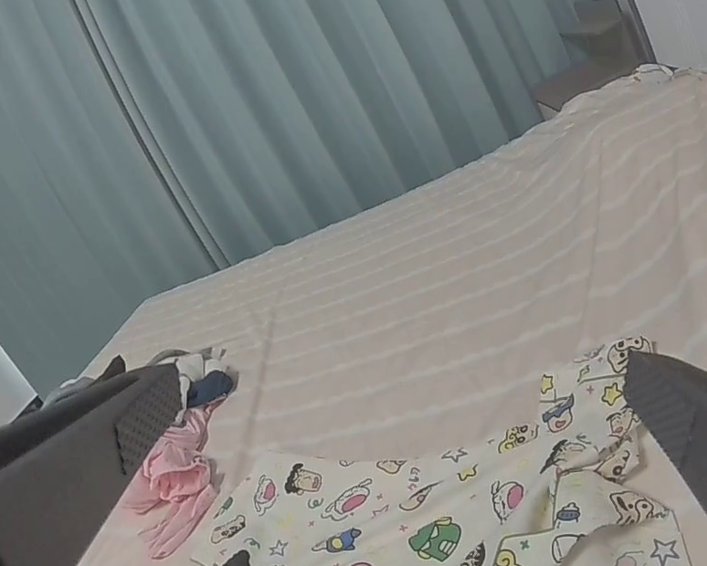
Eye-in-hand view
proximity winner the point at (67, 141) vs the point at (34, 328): the point at (67, 141)
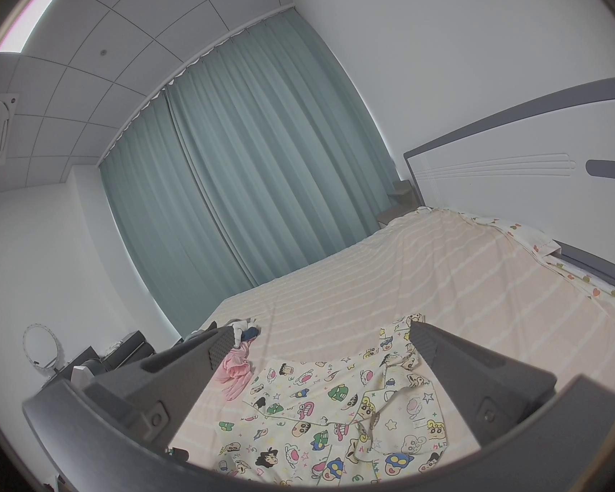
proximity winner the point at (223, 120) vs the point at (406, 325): the point at (406, 325)
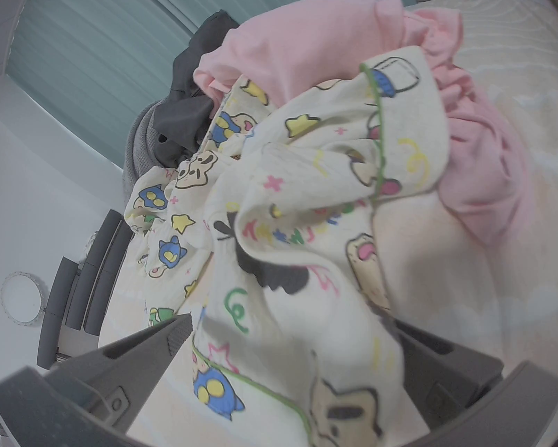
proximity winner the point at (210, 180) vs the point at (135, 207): the point at (210, 180)
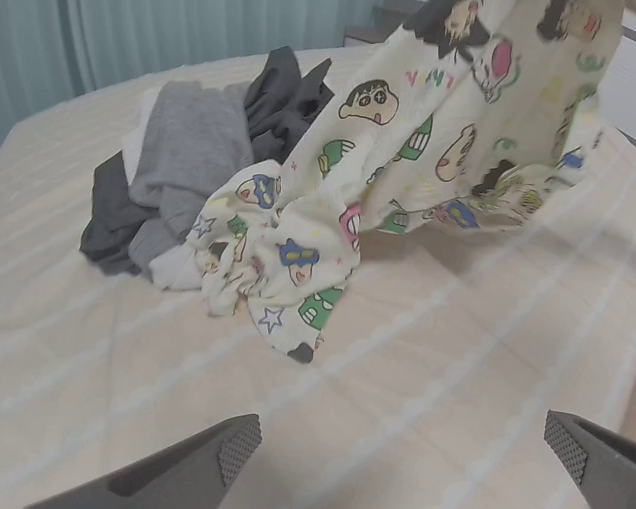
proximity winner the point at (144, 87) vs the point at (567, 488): the point at (567, 488)
